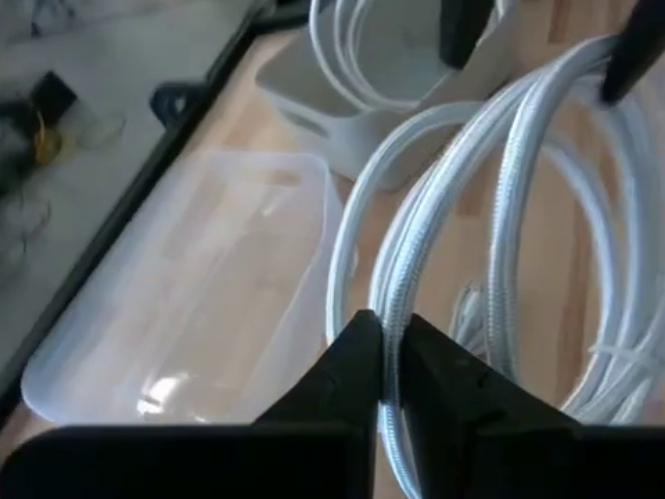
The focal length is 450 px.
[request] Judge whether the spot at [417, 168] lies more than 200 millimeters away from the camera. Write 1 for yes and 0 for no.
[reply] 1
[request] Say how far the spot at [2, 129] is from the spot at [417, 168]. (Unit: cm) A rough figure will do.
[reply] 342 centimeters
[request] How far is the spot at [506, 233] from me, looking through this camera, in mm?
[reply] 98 millimeters
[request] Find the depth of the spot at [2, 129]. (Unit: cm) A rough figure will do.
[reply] 291 centimeters
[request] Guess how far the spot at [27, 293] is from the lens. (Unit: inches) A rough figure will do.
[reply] 80 inches
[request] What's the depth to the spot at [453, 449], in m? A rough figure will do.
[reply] 0.06 meters
